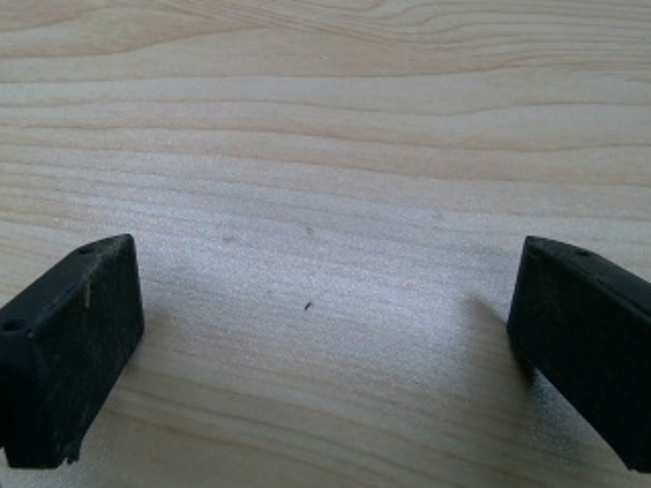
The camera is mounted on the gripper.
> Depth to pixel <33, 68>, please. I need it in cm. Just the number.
12.9
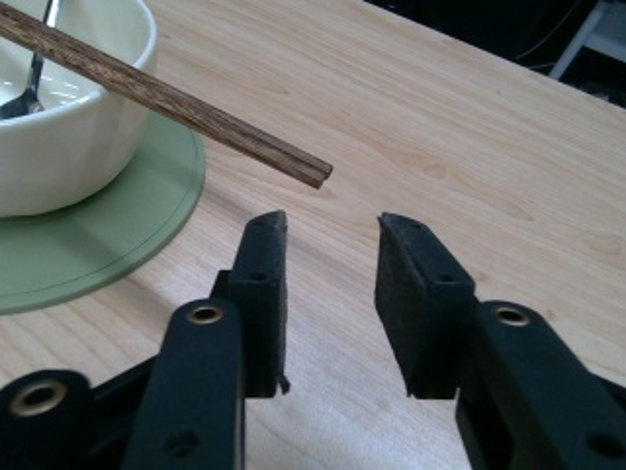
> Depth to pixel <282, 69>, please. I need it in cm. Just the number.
28.8
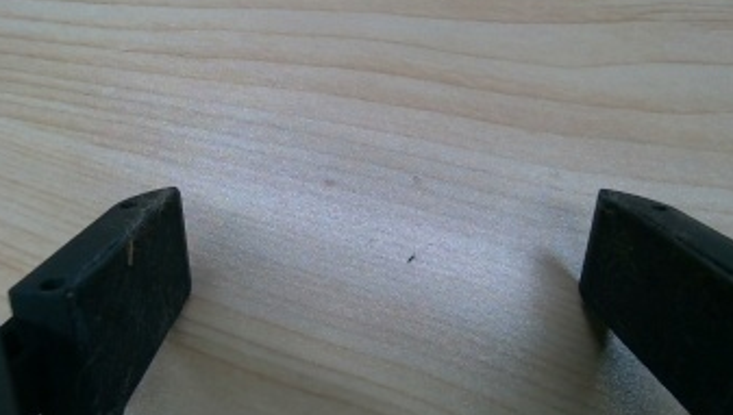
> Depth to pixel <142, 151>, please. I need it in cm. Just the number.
11.2
